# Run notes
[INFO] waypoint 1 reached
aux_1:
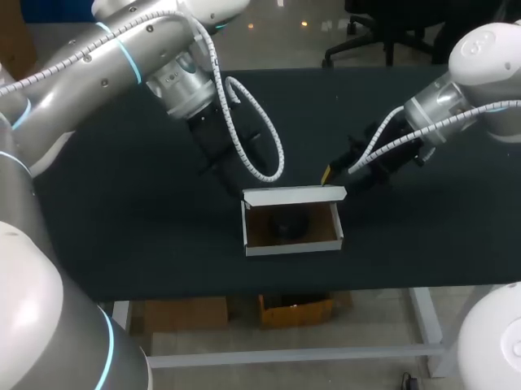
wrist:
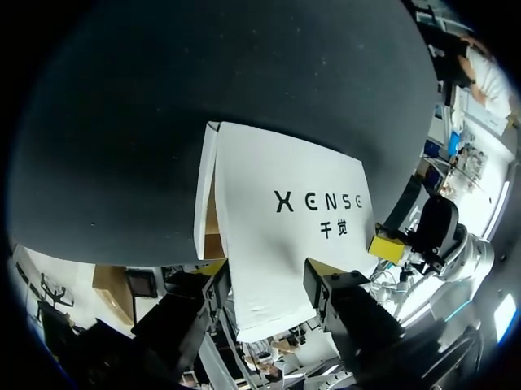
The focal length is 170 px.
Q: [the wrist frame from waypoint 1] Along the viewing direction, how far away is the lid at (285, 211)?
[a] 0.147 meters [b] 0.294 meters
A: [a]
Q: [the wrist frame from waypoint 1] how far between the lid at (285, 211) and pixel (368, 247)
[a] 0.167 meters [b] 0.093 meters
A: [a]
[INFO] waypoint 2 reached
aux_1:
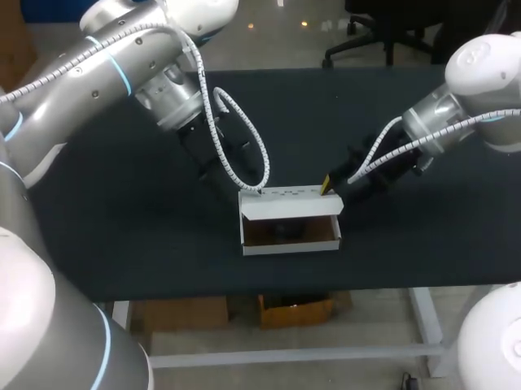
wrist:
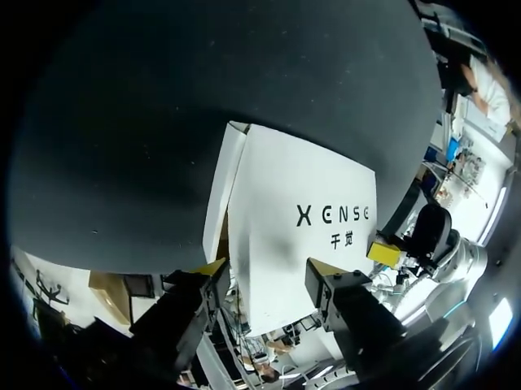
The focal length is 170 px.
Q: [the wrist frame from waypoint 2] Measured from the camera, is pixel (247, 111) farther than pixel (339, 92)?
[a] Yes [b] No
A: [b]
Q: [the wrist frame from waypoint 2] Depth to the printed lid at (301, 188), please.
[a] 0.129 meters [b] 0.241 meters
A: [a]
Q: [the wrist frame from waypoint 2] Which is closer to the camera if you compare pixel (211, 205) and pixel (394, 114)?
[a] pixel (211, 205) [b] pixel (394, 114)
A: [a]
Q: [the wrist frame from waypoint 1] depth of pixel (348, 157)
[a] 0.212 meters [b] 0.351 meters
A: [a]
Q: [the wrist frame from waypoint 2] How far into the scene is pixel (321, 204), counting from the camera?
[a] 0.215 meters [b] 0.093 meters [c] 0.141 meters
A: [c]
